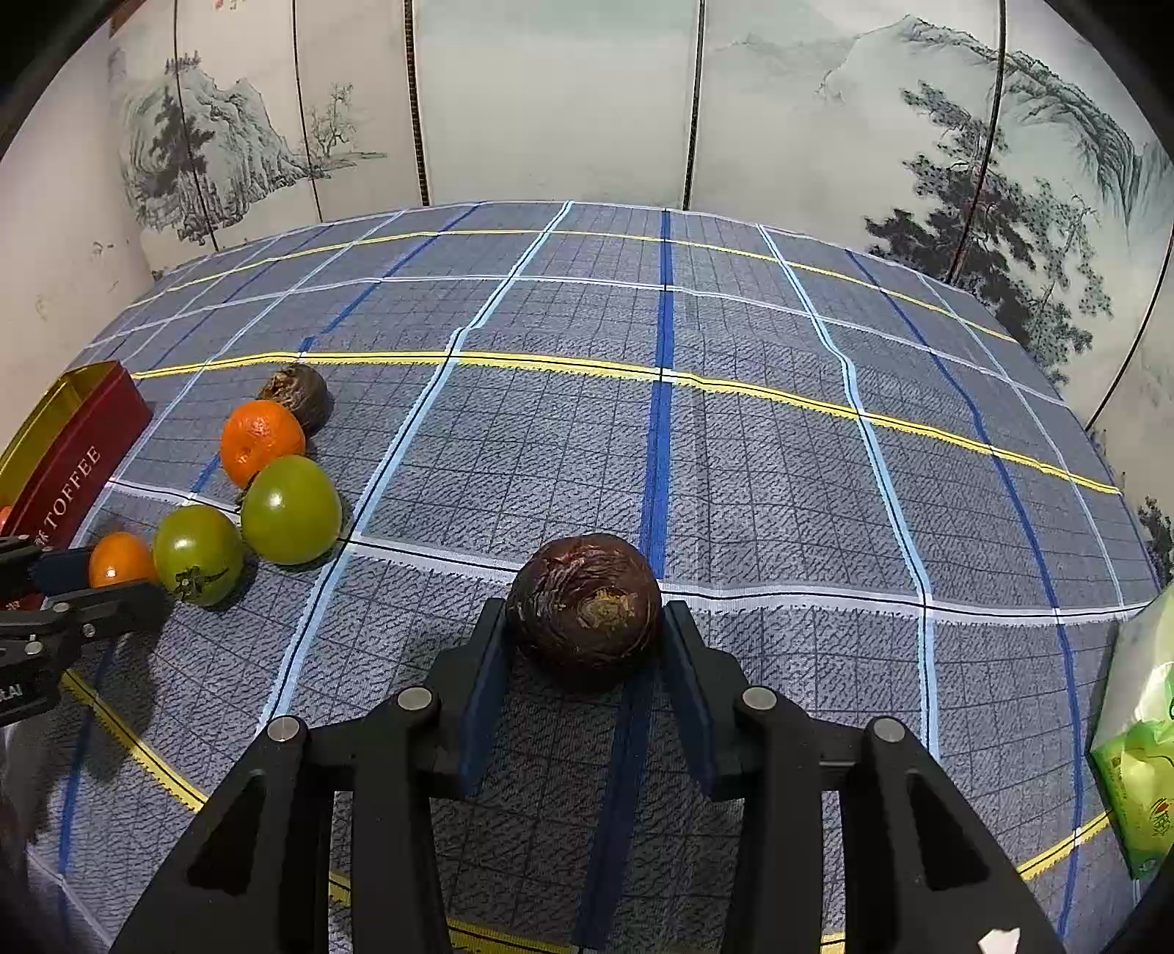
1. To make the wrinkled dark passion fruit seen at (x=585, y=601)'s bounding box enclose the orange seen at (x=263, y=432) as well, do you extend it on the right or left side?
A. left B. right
A.
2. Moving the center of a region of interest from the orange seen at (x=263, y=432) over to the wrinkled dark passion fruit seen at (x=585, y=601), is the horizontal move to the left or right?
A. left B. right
B.
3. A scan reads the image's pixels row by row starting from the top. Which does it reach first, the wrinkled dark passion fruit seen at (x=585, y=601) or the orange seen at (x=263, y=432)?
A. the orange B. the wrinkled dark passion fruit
A.
